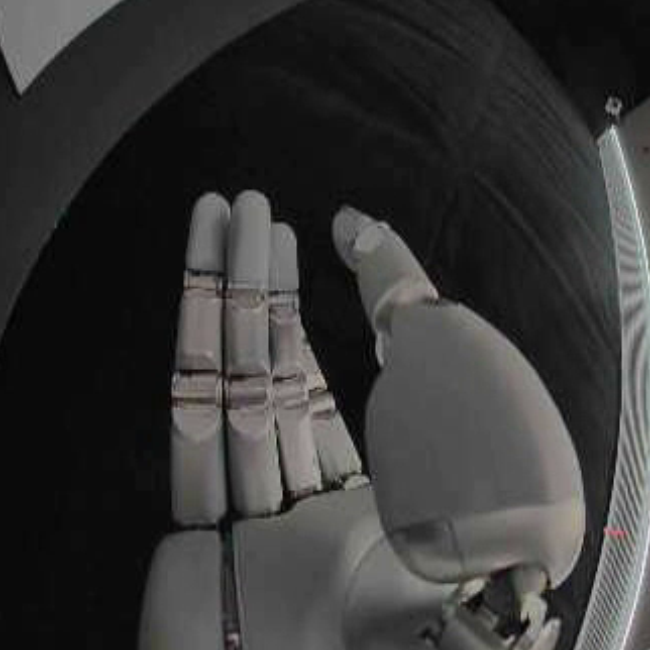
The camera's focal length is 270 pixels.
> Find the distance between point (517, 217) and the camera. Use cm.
86.4 cm
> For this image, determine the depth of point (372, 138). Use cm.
73.7 cm
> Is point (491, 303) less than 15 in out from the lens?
No
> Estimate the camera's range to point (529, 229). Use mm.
873 mm
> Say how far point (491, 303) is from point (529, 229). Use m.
0.432 m
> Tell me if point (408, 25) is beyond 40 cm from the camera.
Yes
